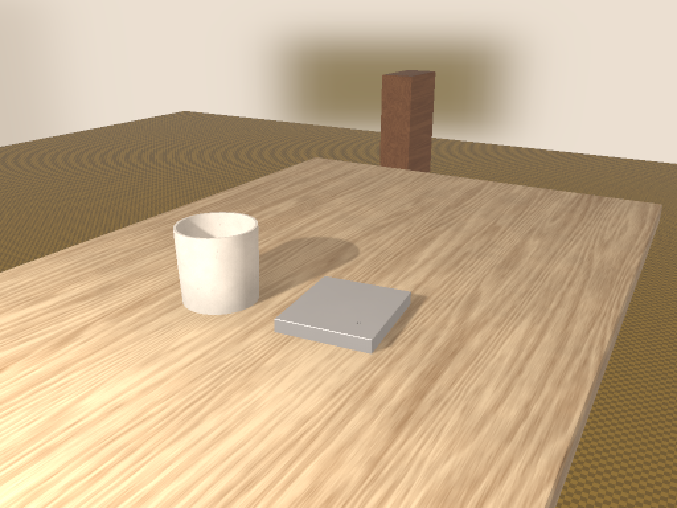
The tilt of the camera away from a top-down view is 68°.
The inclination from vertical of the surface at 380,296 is 90°.
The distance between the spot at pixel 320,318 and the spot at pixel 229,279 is 4 inches.
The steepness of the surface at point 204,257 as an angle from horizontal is 89°.
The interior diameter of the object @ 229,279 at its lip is 3 inches.
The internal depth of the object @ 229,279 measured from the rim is 3 inches.
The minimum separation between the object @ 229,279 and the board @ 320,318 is 2 inches.
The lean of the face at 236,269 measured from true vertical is 2°.
